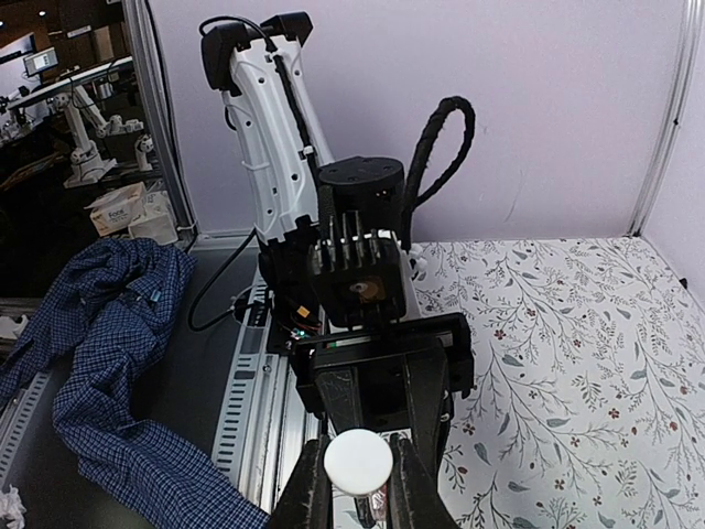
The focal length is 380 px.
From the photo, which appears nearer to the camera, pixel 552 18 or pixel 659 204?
pixel 552 18

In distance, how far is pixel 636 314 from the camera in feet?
1.705

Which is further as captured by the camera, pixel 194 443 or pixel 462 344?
pixel 194 443

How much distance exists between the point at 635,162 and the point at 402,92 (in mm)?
542

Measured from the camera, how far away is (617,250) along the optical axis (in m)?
0.656

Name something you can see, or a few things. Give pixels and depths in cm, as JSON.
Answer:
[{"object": "white cap", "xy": [358, 461], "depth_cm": 7.8}]

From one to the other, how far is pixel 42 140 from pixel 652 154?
3.896 metres

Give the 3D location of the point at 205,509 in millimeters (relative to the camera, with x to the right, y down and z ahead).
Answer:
(-145, 241, 292)

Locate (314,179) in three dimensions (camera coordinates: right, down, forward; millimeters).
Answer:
(-34, -71, 315)

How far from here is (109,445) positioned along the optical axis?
329 mm

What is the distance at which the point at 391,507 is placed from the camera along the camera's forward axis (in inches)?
2.50

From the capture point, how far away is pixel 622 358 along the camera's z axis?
455 millimetres

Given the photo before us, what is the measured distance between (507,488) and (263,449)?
28.3 centimetres

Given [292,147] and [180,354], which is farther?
[180,354]

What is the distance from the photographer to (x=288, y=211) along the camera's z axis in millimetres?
319

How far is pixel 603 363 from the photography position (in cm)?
45.5

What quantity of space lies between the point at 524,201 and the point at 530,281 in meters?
0.204

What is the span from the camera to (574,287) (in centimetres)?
58.4
